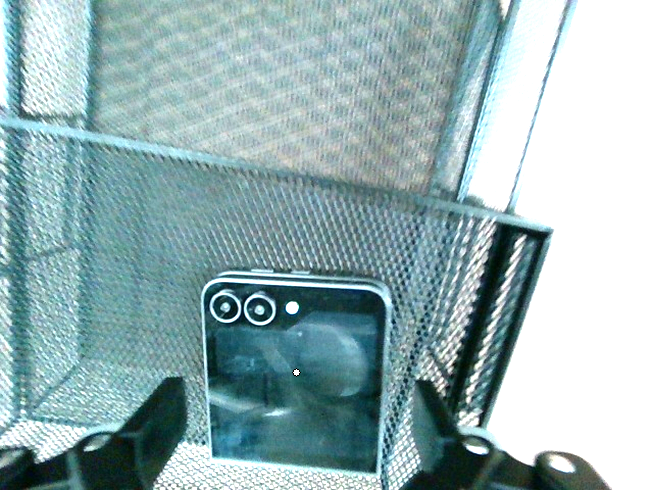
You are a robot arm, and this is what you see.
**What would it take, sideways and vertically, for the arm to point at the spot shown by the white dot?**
Left: 0.003 m; up: 0.009 m.

